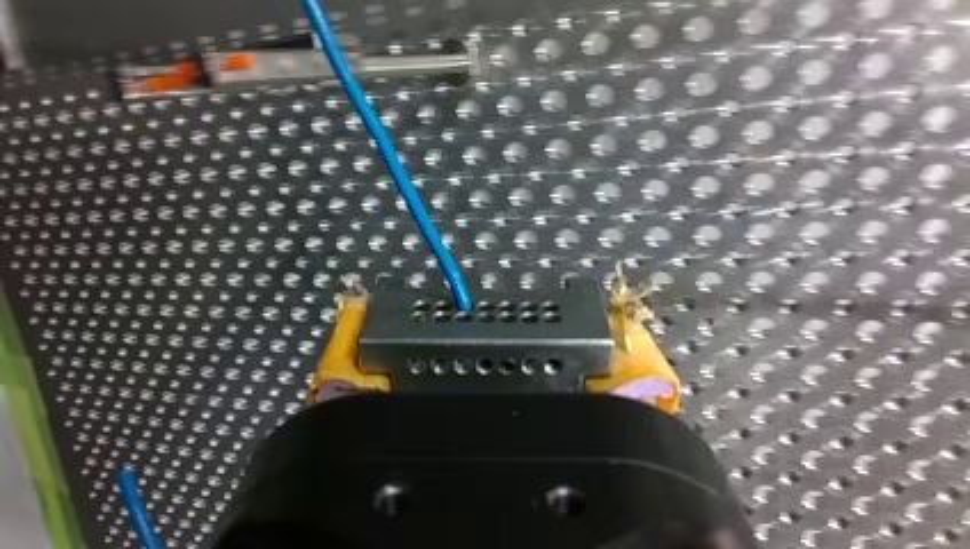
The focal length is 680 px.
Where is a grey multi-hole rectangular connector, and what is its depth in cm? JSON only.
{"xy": [529, 344], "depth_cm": 11.5}
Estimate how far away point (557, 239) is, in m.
0.31
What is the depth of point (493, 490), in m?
0.07
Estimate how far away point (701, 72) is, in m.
0.26
